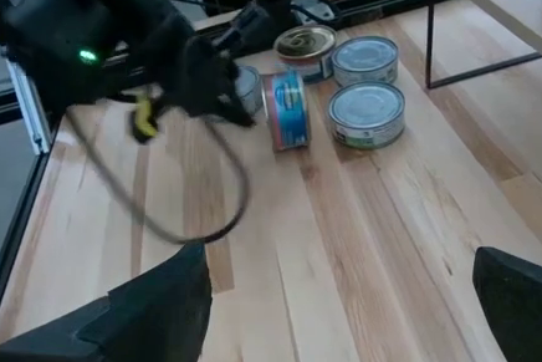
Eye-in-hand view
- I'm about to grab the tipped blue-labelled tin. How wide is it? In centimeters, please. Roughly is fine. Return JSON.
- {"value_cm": 4}
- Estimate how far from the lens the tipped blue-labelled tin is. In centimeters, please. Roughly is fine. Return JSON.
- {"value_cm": 44}
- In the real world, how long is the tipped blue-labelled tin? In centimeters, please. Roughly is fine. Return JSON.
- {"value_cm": 8}
